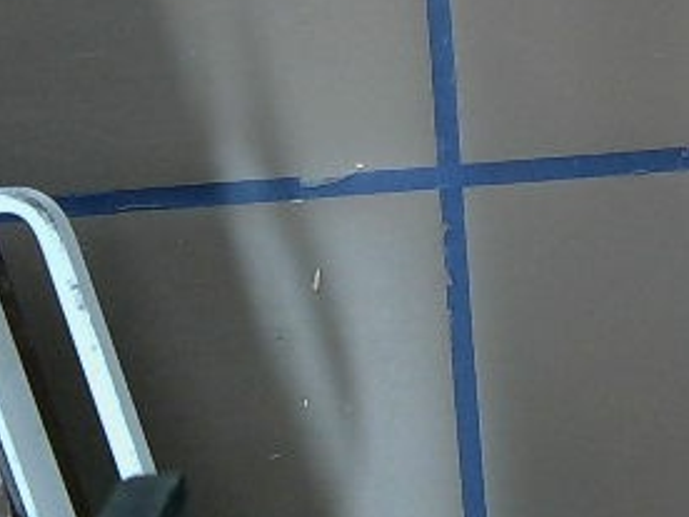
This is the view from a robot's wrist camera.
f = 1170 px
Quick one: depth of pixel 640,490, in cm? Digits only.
49.5

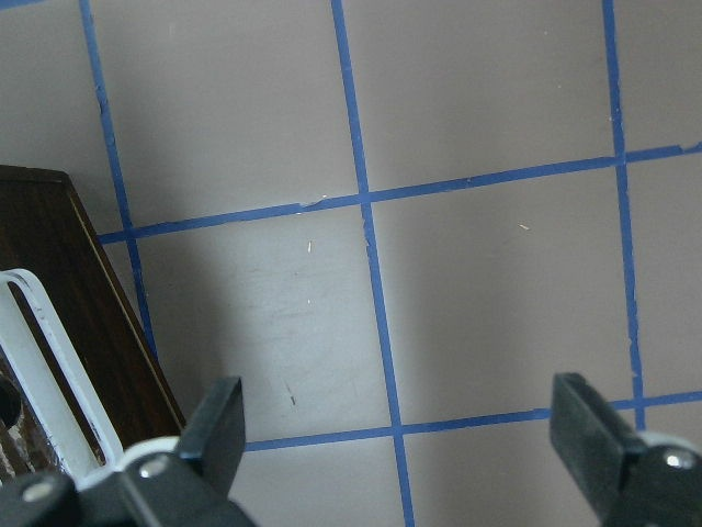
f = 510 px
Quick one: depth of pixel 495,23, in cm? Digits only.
45.7

